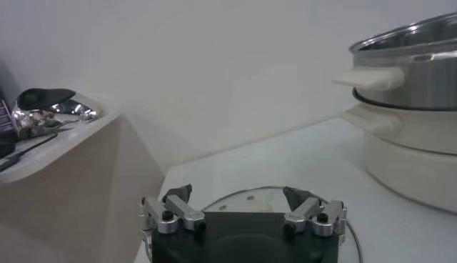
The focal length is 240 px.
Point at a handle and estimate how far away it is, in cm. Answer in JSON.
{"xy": [375, 78], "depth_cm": 27.8}
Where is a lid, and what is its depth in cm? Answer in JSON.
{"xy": [429, 36], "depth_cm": 40.9}
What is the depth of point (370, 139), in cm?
37.3
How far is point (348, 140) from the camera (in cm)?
54.0
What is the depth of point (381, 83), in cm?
27.5
